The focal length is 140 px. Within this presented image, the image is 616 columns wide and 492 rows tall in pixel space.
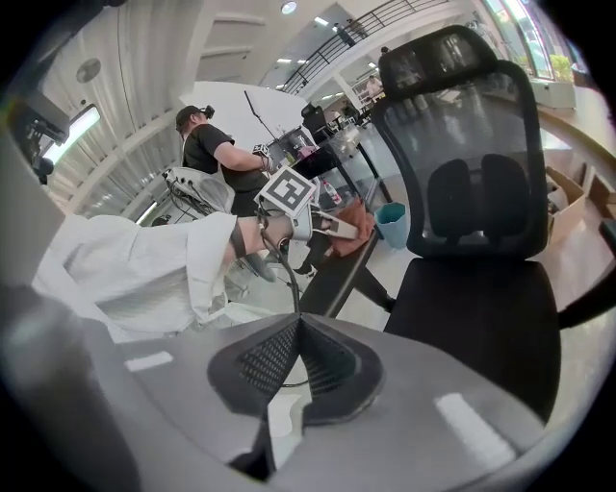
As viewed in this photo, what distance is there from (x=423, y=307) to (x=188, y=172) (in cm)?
110.0

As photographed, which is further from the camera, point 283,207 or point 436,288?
point 436,288

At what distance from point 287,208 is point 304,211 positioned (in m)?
0.027

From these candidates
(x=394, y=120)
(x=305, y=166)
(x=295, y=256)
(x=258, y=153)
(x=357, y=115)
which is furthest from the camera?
(x=357, y=115)

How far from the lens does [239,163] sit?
0.608 meters

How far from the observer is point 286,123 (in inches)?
103.88

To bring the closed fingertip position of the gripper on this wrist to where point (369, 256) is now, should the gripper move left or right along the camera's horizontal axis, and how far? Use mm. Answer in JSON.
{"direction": "right", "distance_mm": 135}

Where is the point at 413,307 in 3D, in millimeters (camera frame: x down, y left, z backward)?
(192, -313, -343)

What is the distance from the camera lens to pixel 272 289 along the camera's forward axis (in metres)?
1.689

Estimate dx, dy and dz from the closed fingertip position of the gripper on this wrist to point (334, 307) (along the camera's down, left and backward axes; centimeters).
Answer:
(5.4, -5.4, -11.4)

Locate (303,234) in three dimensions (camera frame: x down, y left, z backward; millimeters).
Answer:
(-10, 2, -217)

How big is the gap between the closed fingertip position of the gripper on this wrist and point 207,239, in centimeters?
15.8

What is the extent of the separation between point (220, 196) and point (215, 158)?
0.644 feet

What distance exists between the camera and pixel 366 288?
1.064ft

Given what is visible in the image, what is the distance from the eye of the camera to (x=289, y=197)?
20.7 centimetres

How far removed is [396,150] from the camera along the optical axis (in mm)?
379

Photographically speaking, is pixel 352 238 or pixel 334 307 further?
pixel 352 238

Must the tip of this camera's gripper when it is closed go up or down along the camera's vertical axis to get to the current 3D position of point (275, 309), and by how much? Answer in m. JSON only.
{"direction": "down", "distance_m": 0.656}

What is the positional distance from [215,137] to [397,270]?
1307mm

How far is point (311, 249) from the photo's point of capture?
278 millimetres

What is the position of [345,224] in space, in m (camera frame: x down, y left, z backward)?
(-0.032, -0.072, -0.256)

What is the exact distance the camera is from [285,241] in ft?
0.757

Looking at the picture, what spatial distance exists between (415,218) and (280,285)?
1.519m

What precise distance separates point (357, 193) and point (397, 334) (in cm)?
82.4

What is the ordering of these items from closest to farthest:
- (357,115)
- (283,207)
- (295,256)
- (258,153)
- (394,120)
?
(283,207) < (295,256) < (394,120) < (258,153) < (357,115)

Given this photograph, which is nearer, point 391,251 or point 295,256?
point 295,256

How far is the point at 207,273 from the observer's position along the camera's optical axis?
0.582ft
